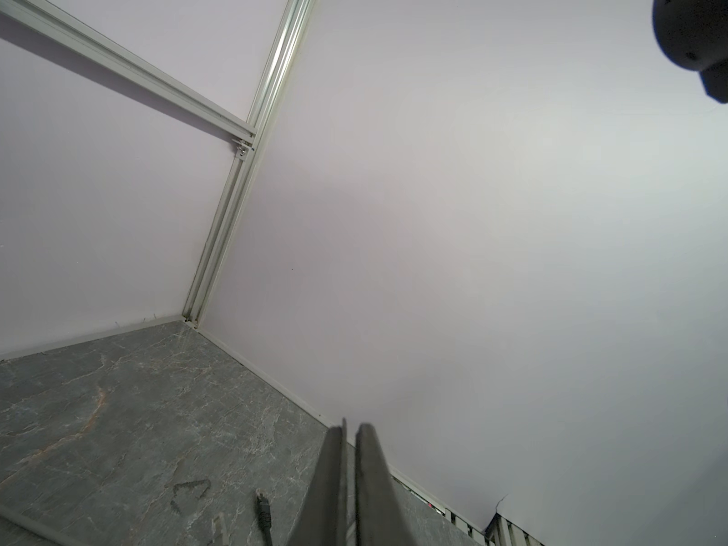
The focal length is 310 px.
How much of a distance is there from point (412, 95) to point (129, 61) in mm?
437

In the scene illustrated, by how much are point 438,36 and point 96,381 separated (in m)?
0.75

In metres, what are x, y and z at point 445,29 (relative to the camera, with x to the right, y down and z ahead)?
(0.142, -0.403, 0.548)

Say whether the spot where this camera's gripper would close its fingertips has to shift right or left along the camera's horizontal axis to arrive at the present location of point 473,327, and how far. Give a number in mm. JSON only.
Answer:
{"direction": "right", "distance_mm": 200}

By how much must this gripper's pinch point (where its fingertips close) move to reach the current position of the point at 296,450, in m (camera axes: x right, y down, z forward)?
(-0.098, 0.207, 0.379)

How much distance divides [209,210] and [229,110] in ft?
0.63

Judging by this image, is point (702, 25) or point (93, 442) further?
point (93, 442)

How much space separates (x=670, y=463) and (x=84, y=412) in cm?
84.3

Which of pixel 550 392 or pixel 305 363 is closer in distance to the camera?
pixel 550 392

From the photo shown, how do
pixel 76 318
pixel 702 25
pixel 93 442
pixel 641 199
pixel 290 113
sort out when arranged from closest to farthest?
pixel 702 25, pixel 93 442, pixel 76 318, pixel 641 199, pixel 290 113

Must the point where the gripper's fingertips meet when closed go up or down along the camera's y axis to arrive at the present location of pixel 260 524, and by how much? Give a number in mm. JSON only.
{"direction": "down", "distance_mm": 222}

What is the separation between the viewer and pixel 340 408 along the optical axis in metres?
0.62

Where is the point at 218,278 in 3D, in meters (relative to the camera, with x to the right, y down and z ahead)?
(-0.336, 0.011, 0.684)

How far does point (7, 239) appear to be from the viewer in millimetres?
350

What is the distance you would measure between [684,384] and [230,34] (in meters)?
0.89

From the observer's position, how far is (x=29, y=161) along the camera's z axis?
341mm

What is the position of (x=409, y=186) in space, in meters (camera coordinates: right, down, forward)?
(0.083, -0.151, 0.578)

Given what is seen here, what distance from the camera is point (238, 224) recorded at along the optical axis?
2.191 feet

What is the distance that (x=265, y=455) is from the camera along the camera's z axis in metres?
0.44

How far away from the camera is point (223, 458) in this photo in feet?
1.32

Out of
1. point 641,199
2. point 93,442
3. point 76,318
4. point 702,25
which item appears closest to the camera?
point 702,25

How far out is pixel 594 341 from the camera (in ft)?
1.72

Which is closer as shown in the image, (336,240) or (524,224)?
(524,224)

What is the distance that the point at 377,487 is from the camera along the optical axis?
6.9cm

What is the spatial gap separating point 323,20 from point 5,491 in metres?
0.78

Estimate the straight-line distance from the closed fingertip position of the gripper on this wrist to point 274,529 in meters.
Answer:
0.36

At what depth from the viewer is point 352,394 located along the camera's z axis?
614 millimetres
